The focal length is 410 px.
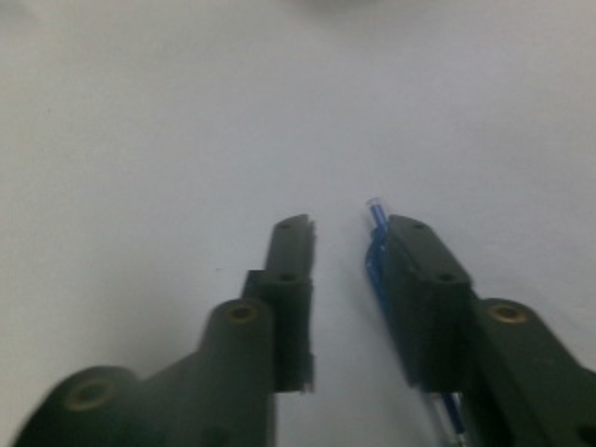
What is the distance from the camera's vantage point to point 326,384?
0.126 m

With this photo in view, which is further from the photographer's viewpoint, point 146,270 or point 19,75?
point 19,75

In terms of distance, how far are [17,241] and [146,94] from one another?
8.4 cm

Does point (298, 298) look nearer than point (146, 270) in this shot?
Yes

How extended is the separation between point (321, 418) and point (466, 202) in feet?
0.293

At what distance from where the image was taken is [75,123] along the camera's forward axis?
0.622 ft

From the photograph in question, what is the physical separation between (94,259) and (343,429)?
0.359 ft

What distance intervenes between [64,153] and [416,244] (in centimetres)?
16.4

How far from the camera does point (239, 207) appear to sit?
158 mm

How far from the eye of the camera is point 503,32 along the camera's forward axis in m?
0.179

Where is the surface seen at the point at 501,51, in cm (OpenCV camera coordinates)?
(9.0, -7.6, 17.4)

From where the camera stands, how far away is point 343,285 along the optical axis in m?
0.139

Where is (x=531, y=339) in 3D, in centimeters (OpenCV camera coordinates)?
(3.7, 1.8, 6.2)

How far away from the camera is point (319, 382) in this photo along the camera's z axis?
0.126 meters

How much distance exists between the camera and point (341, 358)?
0.422 ft

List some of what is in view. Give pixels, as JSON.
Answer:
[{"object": "pen", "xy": [375, 252]}]

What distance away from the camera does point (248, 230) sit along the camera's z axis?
15.3 cm

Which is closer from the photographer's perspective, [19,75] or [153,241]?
[153,241]
